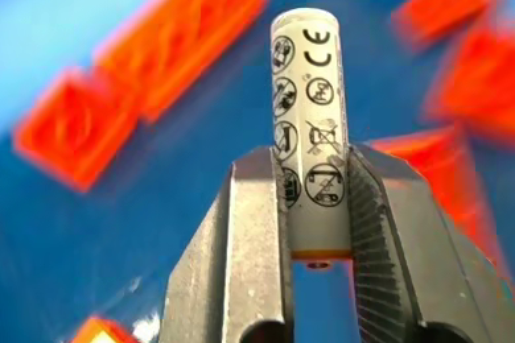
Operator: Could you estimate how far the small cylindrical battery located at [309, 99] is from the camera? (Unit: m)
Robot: approx. 0.103 meters
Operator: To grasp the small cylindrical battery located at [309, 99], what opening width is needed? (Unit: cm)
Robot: approx. 1.4 centimeters
